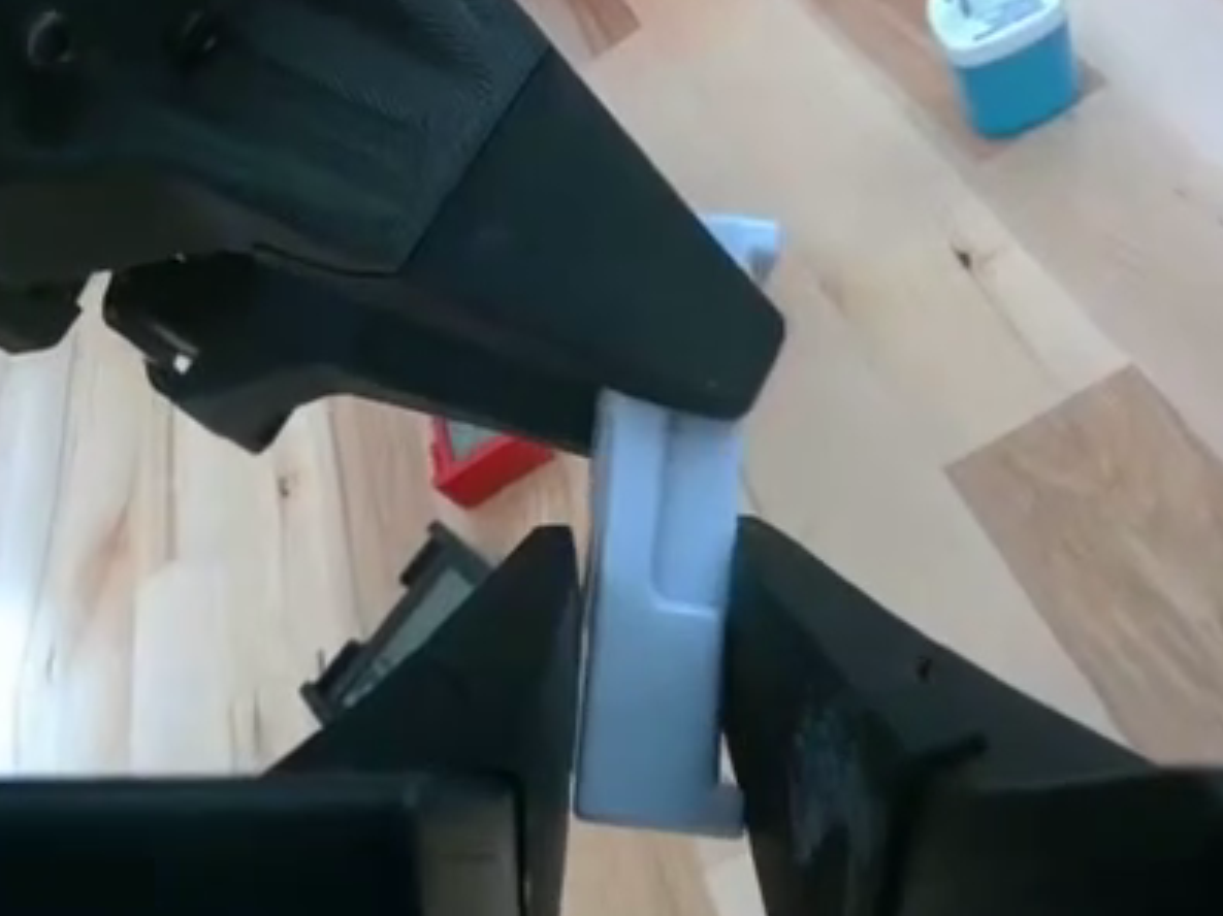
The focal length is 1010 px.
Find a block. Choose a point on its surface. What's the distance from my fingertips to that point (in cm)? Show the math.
Where the fingertips would meet: at (650, 559), depth ≈ 11.0 cm
Block: at (661, 549), depth ≈ 9.6 cm
Ahead = object depth - fingertip depth = 9.6 - 11.0 = -1.4 cm
Right of the fingertips ≈ 0.0 cm
Down from the fingertips ≈ -0.3 cm
Total distance = sqrt(ahead^2 + right^2 + down^2) = sqrt((-1.4)^2 + 0.0^2 + (-0.3)^2) = 1.4 cm
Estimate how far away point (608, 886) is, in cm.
22.0
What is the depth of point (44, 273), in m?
0.10
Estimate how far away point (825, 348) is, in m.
0.26
